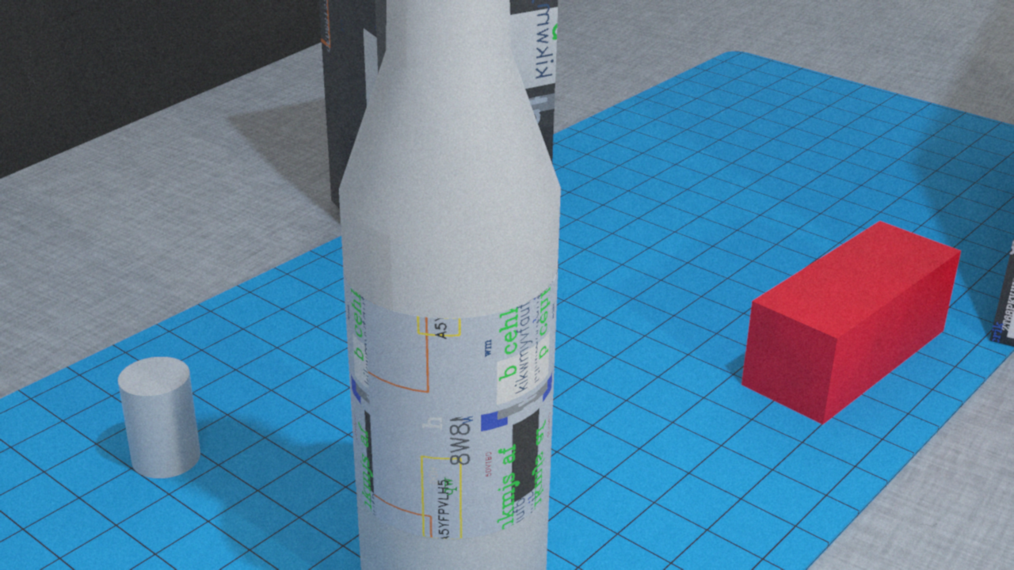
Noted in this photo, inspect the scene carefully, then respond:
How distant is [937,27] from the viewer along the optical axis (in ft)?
2.96

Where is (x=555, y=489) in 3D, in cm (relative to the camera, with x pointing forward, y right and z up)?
(45.5, 1.7, -7.2)

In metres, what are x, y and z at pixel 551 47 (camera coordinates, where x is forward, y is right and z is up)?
(0.593, 0.021, 0.110)

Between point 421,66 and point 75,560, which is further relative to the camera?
point 75,560

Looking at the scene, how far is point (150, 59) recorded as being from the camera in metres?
0.94

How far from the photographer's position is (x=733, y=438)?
482 millimetres

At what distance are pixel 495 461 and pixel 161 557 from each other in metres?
0.13

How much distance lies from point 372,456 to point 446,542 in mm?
33

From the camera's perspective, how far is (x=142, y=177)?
676 millimetres

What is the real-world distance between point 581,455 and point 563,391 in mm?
41

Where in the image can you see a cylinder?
[159,416]

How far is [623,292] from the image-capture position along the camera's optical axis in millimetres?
574

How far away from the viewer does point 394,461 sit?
14.33 inches

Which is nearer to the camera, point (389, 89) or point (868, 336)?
point (389, 89)

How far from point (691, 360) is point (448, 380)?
0.20 m

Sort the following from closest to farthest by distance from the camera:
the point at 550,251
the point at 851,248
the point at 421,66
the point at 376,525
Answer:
the point at 421,66 → the point at 550,251 → the point at 376,525 → the point at 851,248

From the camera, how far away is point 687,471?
1.525ft

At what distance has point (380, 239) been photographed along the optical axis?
1.080ft
